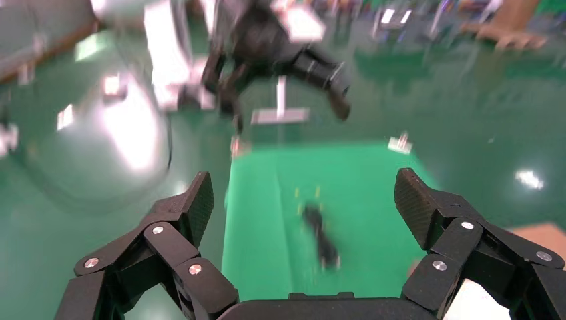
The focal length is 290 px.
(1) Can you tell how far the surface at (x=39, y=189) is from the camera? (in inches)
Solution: 27.9 inches
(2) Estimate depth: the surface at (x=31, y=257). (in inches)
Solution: 22.0 inches
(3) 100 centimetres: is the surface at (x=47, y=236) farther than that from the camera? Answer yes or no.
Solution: no
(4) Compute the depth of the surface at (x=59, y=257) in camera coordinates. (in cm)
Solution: 55.6 centimetres
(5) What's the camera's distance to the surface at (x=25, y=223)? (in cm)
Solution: 62.4 centimetres
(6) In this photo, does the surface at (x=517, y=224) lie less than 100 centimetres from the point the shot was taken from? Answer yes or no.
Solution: yes
